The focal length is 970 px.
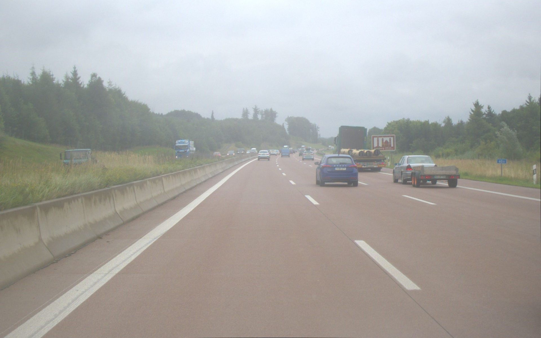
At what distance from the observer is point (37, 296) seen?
1040 centimetres

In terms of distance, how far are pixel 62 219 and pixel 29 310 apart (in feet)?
16.5

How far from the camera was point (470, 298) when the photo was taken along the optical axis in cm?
1037

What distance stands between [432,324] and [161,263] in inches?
220

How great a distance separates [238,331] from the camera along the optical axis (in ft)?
27.8

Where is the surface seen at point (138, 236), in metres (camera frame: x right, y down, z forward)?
(-2.40, 1.30, 17.77)

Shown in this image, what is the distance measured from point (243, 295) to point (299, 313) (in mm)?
1272

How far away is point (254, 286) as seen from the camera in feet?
36.6

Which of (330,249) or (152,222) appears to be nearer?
(330,249)

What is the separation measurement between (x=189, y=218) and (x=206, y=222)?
1.31 m

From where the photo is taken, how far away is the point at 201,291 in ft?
35.3

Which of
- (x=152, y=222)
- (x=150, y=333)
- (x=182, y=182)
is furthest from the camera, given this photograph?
(x=182, y=182)

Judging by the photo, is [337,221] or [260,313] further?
[337,221]

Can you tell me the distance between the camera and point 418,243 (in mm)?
16633

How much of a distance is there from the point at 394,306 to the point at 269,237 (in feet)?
26.4

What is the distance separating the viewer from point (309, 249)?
15412mm

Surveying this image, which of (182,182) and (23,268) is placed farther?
(182,182)

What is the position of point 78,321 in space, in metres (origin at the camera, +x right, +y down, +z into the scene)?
(-1.75, 1.42, 8.84)

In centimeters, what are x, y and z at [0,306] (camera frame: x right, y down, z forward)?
(-270, 141, 973)

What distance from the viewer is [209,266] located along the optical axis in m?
13.1

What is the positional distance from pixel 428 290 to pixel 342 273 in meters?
1.81

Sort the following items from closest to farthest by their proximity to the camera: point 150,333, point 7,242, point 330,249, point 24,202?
point 150,333, point 7,242, point 24,202, point 330,249

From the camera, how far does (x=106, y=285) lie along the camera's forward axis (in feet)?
37.0
